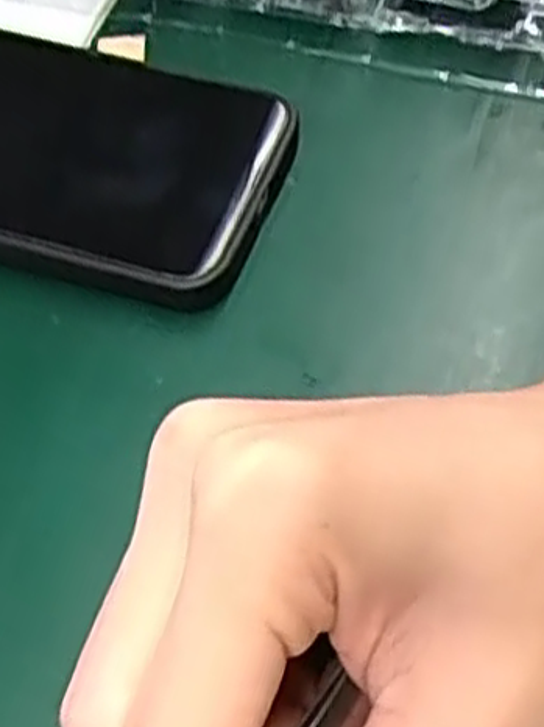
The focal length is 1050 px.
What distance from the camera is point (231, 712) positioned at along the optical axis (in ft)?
0.526

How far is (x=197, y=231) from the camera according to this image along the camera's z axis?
0.951ft

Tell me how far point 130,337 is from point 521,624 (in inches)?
5.95

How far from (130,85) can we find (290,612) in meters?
0.215

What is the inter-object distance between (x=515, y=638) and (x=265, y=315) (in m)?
0.140

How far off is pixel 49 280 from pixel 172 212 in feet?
0.129

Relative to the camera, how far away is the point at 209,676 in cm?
16.0

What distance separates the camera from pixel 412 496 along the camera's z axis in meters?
0.166

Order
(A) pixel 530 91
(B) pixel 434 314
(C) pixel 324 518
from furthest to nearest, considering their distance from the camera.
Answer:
(A) pixel 530 91 > (B) pixel 434 314 > (C) pixel 324 518

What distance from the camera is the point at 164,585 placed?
17.5 cm

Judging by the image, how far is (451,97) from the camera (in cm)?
33.8

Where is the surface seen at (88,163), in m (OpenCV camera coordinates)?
(-0.052, -0.055, 0.306)

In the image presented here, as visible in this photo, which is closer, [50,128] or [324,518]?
[324,518]

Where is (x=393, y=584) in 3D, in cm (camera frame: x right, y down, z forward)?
(2.0, 3.6, 16.6)

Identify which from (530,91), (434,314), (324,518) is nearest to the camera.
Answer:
(324,518)

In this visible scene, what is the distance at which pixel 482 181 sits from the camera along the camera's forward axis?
318 millimetres

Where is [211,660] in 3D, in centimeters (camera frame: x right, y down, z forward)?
(-1.0, 4.7, 16.0)

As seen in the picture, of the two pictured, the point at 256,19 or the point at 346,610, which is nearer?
the point at 346,610

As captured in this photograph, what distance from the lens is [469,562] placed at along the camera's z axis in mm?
166

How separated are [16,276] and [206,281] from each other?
2.25 inches

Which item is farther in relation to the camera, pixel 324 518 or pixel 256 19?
pixel 256 19

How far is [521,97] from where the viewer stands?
337mm

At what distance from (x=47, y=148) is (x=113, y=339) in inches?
2.42
